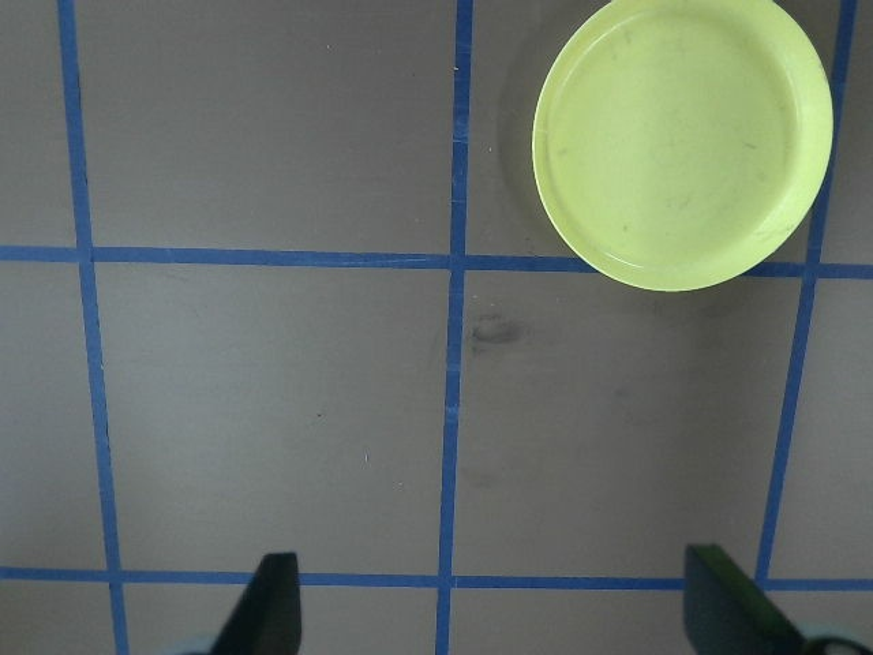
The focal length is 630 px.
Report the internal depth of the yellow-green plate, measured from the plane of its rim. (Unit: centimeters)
1.3 centimeters
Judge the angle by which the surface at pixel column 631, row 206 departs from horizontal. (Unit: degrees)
1°
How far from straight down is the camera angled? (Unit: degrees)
13°
